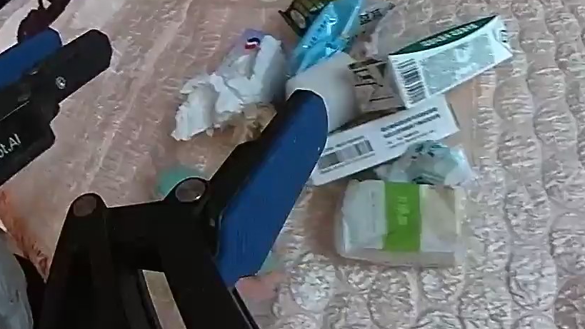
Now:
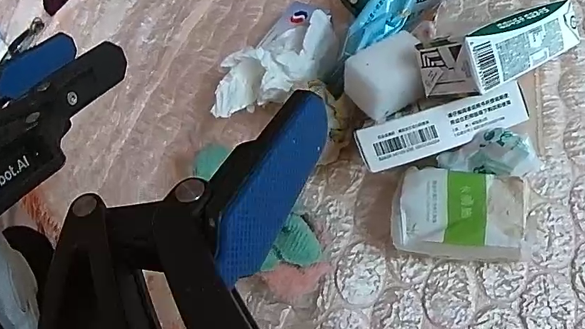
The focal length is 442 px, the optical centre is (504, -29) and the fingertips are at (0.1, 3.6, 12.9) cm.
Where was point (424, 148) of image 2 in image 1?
[361, 161]
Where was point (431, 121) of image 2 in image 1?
[365, 136]
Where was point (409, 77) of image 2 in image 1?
[346, 95]
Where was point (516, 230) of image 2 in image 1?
[450, 236]
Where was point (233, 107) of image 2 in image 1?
[192, 130]
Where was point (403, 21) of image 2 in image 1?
[345, 42]
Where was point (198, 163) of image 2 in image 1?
[163, 184]
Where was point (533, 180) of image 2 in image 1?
[469, 188]
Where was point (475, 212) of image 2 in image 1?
[410, 220]
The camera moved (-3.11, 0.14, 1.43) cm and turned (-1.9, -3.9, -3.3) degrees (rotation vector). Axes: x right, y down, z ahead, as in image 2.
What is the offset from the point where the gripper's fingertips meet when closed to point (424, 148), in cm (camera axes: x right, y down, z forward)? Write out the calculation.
Same point in image 1: (361, 161)
Lens distortion: too large to triangulate
Depth ≈ 23.9 cm
Right of the camera ≈ -4.7 cm
Down from the camera ≈ 10.3 cm
From the fingertips = (right, down, depth) - fingertips = (-4.7, 10.3, 23.9) - (0.1, 3.6, 12.9) = (-4.8, 6.7, 11.0) cm
Is that point where the fingertips would close? no
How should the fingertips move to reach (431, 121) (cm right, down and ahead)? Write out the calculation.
Same point in image 1: (365, 136)
Lens distortion: too large to triangulate
Depth ≈ 24.3 cm
Right of the camera ≈ -4.3 cm
Down from the camera ≈ 8.7 cm
From the fingertips = (right, down, depth) - fingertips = (-4.3, 8.7, 24.3) - (0.1, 3.6, 12.9) = (-4.4, 5.1, 11.4) cm
Is that point where the fingertips would close? no
